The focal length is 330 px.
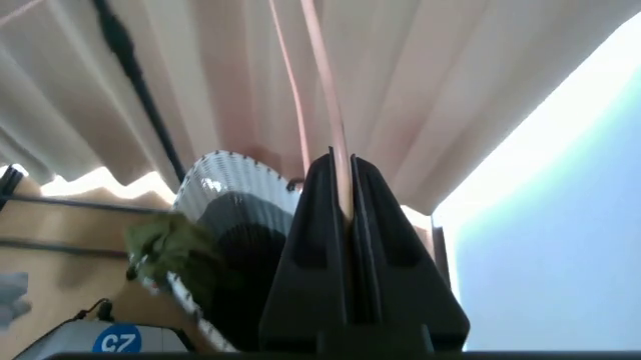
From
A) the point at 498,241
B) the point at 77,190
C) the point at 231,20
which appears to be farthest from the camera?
the point at 77,190

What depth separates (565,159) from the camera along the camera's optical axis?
65.9cm

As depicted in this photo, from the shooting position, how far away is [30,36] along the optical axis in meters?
0.598

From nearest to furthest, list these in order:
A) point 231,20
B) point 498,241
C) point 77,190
point 231,20
point 498,241
point 77,190

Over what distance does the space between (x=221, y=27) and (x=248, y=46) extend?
6.5 cm

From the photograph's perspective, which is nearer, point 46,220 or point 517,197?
point 517,197

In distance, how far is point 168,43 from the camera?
67.6 centimetres

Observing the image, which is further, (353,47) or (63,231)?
(63,231)

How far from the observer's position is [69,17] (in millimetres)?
619

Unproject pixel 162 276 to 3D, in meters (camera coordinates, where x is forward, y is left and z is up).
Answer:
(0.574, 0.277, -0.171)

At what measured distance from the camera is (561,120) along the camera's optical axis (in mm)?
664

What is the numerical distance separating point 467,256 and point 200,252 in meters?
0.750

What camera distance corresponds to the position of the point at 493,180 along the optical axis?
34.15 inches

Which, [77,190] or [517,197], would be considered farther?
[77,190]

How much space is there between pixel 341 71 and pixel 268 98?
200mm

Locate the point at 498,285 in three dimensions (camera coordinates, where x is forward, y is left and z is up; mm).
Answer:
(830, -466, -272)

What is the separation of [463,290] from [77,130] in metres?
1.209

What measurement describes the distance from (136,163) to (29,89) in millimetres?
340

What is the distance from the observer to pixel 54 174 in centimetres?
108.1

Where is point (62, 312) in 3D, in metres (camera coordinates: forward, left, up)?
(0.926, 0.739, -0.383)

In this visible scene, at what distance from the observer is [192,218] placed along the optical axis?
75.8cm

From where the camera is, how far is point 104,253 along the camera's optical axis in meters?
1.009

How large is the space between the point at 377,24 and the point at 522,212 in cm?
54.8
